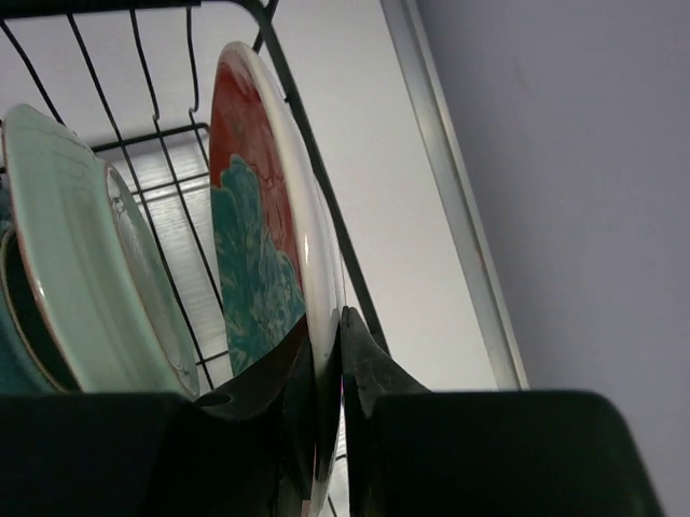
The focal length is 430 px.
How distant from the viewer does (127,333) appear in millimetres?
168

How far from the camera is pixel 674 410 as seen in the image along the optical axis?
0.335 meters

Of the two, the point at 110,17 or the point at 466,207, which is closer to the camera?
the point at 110,17

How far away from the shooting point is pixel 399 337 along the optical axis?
398 millimetres

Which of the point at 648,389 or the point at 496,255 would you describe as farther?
the point at 496,255

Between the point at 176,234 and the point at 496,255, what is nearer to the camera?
the point at 176,234

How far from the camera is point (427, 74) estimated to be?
43.4 centimetres

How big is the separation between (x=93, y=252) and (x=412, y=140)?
31.7 cm

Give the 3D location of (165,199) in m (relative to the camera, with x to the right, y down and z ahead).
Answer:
(-0.140, -0.048, 0.327)

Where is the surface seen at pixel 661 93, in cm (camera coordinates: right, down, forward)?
(20.5, -11.0, 27.4)

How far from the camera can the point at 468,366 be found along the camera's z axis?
424 mm

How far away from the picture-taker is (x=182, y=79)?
335 mm

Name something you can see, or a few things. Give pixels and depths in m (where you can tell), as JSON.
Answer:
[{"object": "pale green plate", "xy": [81, 280], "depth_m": 0.154}, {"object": "red plate", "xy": [253, 226]}]

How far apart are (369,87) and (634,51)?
0.685ft

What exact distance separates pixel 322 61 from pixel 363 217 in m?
0.145

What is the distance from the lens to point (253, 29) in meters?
0.359

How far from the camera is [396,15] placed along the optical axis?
1.387 ft

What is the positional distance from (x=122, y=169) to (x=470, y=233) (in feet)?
1.072
